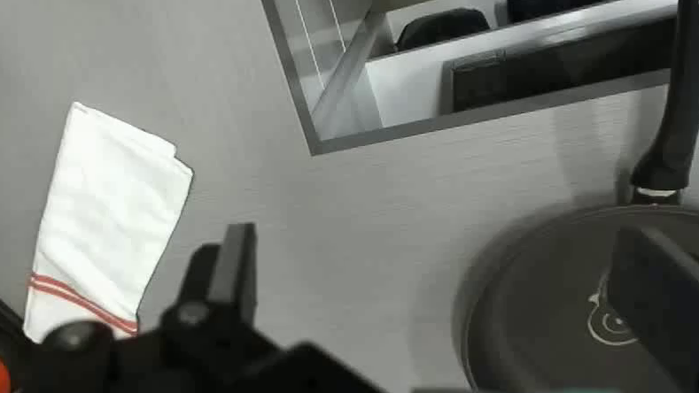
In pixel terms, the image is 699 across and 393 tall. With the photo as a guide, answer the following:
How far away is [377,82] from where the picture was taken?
99.6 cm

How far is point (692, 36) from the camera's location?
491 mm

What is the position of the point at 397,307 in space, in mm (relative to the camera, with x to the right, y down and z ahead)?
(53, 126, 744)

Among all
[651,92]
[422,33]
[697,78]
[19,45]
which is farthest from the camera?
[422,33]

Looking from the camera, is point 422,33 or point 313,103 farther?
point 422,33

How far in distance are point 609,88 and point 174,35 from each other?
0.42 meters

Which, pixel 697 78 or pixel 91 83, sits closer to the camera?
pixel 697 78

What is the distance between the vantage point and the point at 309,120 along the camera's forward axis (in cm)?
67.4

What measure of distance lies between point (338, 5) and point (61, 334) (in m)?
1.03

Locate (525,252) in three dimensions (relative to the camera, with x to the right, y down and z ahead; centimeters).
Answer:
(17.4, 5.6, 66.1)

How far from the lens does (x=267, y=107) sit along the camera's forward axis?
0.67 meters

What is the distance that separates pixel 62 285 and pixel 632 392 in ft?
2.25

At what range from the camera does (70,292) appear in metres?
0.83

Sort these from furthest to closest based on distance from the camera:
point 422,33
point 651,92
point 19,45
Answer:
point 422,33 → point 19,45 → point 651,92

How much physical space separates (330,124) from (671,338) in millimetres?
608

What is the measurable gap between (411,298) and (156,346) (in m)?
0.64

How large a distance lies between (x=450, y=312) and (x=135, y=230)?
0.38 m

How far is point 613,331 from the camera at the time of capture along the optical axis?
0.69 m

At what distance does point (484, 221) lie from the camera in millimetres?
677

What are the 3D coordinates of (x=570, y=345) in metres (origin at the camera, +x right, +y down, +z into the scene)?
(0.232, 0.158, 0.710)

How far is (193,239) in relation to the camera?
0.76 m

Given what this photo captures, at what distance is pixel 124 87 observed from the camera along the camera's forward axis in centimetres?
68.5

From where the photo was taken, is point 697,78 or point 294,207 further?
point 294,207
